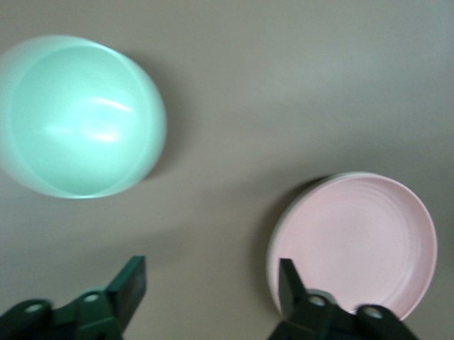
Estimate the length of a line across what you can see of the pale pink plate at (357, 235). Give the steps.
True size ≈ 18.9 cm
Opposite edges: (271, 237), (436, 250)
Size in the image = √((436 - 271)² + (250 - 237)²) = 166 px
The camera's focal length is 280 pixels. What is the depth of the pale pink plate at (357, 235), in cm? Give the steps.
Distance from the camera = focal length × true size / size in the image = 280 × 18.9 / 166 = 31.9 cm
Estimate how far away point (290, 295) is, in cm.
12.1
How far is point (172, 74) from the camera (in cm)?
28.2
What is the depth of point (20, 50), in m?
0.263
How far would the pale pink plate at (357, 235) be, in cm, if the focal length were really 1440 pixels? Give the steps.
Distance from the camera = focal length × true size / size in the image = 1440 × 18.9 / 166 = 164.0 cm
